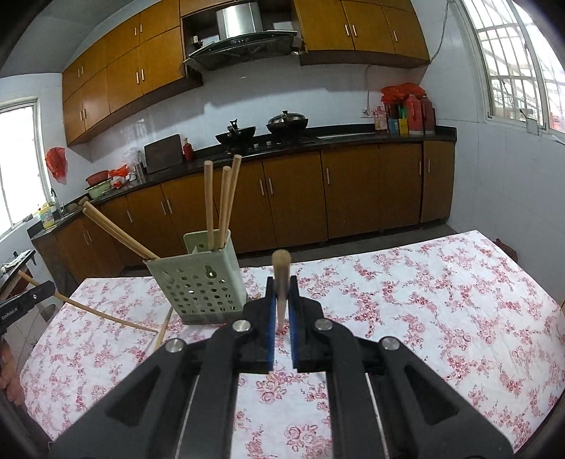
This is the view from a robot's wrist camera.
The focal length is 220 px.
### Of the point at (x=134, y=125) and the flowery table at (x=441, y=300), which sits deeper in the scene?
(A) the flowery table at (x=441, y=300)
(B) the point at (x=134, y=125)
(B)

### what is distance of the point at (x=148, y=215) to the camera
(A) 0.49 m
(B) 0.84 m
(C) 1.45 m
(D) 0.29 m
(C)

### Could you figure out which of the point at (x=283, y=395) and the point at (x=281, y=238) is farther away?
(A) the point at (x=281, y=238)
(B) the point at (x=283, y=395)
(A)

